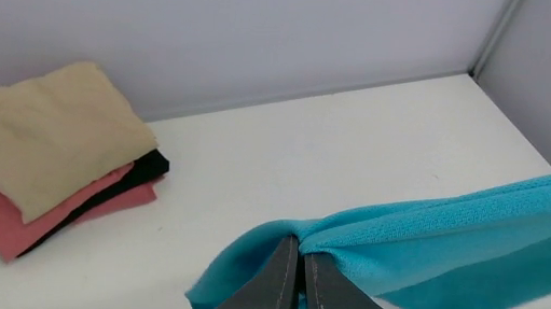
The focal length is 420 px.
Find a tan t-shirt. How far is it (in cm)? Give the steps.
Location: (46, 135)
Endpoints: (25, 81), (86, 184)
Span in pixels = sqrt((86 - 25)^2 + (184 - 81)^2) = 120 px
Physical span: about 18.6 cm
Distance = focal length * physical span / span in pixels = 420 * 18.6 / 120 = 65.1 cm
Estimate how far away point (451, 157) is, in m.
0.903
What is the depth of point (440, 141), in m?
0.928
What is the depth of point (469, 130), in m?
0.964
